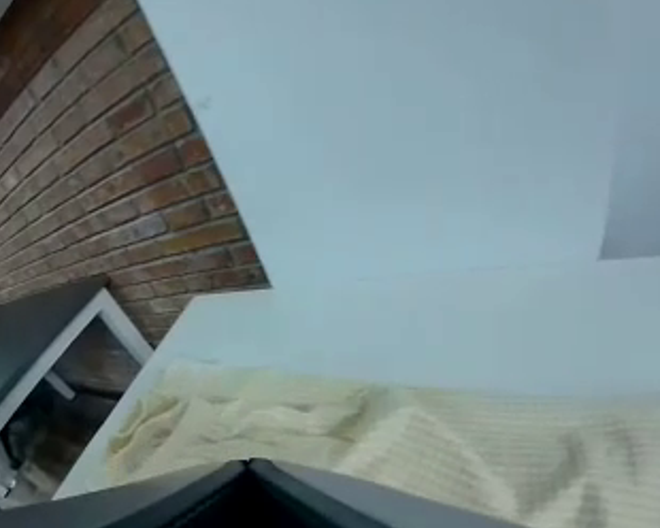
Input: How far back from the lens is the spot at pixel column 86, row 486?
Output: about 9 in
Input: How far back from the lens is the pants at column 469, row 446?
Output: about 9 in
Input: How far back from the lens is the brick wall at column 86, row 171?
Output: about 24 in
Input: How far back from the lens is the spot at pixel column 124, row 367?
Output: about 44 in
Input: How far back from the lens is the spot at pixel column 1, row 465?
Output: about 38 in
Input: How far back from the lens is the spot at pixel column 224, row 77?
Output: about 12 in
